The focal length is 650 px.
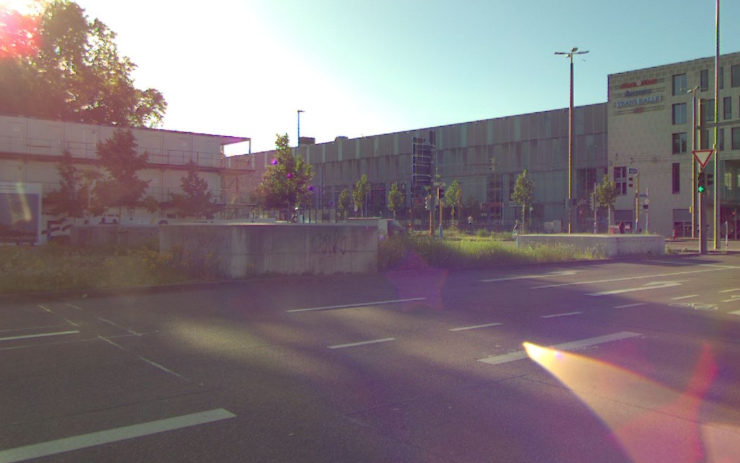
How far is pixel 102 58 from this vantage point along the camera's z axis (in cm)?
5594

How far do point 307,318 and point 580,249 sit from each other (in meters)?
15.4

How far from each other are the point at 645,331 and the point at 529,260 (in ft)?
34.1

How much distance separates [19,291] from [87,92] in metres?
57.1

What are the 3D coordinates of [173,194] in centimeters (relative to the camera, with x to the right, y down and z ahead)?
(-1429, -259, 4692)

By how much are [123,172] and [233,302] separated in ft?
66.0

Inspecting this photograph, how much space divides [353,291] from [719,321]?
5.74 m

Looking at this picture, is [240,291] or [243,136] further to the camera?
[243,136]

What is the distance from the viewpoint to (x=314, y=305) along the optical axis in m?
9.97

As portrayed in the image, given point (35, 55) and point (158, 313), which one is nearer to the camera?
point (158, 313)

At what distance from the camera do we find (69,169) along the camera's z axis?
1673 inches

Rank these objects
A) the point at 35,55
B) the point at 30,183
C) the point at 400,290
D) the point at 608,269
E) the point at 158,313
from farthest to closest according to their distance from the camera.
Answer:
the point at 35,55
the point at 30,183
the point at 608,269
the point at 400,290
the point at 158,313

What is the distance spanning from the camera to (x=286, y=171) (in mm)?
33992

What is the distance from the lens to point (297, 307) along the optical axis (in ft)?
32.3

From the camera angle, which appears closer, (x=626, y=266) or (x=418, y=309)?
(x=418, y=309)

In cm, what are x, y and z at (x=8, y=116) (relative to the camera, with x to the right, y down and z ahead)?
(-2450, -744, 4321)

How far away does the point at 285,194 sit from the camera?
34137 millimetres

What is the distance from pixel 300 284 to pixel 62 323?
5126 mm

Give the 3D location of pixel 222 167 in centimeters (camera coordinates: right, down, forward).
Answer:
(-1235, -517, 5389)

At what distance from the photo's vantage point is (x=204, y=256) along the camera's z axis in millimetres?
13223

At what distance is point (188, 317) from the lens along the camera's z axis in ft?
29.0

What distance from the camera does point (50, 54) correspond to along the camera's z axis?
5030 centimetres

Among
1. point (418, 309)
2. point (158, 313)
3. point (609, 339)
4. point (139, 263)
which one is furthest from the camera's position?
point (139, 263)
